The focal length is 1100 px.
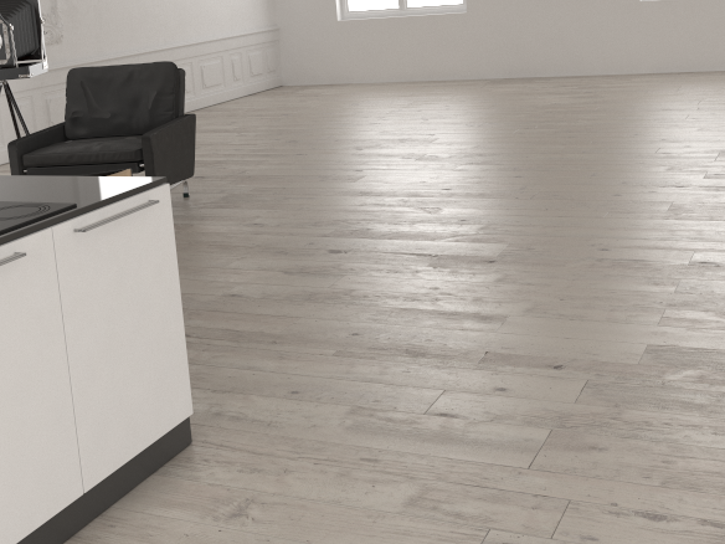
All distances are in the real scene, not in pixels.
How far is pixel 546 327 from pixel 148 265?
1.83 meters

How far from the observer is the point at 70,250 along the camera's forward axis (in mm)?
2985

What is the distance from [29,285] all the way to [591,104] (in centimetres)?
843

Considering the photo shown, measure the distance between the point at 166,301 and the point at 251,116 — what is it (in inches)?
333

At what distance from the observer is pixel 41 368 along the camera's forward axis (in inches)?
115

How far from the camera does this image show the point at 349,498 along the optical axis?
322cm

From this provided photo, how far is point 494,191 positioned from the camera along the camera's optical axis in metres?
7.06

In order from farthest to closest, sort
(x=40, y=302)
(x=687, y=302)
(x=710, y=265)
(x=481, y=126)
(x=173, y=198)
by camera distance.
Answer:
(x=481, y=126) → (x=173, y=198) → (x=710, y=265) → (x=687, y=302) → (x=40, y=302)

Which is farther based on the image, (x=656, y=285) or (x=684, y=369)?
(x=656, y=285)

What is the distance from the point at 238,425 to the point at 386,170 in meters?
4.49

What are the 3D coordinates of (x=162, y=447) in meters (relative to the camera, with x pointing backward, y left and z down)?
(-3.49, 0.63, 0.55)

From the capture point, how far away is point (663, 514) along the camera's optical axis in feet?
9.98

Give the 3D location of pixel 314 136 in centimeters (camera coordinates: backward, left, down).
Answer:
(-995, 43, -124)

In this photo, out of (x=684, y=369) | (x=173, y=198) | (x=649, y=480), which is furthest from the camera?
(x=173, y=198)

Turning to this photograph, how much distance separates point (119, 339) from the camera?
322 centimetres

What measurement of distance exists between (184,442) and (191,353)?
0.92 meters

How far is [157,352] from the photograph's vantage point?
3.41 meters

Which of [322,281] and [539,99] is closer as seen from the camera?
[322,281]

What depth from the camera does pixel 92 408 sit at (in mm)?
3123

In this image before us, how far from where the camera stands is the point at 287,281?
213 inches

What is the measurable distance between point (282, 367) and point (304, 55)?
1055 cm

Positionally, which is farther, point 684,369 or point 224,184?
point 224,184

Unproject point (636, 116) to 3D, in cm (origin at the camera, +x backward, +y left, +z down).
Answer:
(-964, -238, -136)
